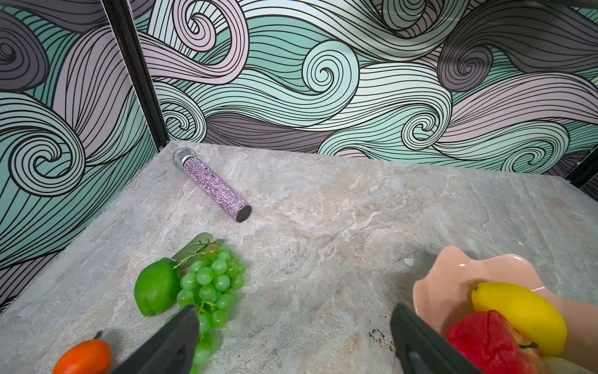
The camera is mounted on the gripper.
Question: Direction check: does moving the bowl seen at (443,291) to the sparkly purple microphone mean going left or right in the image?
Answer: Left.

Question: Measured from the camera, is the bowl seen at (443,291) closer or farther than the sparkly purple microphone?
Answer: Closer.

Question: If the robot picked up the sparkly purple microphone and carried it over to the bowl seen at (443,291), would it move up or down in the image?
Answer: Down.

